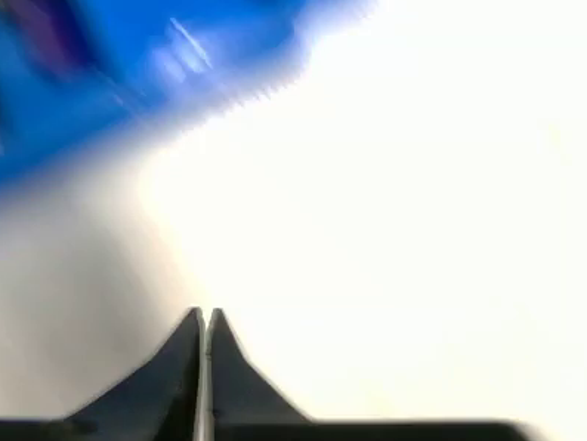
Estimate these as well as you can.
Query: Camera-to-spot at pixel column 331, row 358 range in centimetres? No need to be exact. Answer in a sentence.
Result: The camera sees the spot at pixel column 331, row 358 at a depth of 29 centimetres.
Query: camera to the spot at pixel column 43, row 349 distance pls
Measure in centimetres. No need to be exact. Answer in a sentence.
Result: The depth of the spot at pixel column 43, row 349 is 26 centimetres.
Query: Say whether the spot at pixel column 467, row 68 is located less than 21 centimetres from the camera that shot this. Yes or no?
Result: No.
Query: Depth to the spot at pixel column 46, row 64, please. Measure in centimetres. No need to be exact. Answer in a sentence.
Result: The estimated depth of the spot at pixel column 46, row 64 from the camera is 25 centimetres.
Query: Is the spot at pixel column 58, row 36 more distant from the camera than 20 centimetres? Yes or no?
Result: Yes.
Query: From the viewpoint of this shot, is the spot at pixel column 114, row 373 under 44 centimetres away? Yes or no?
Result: Yes.
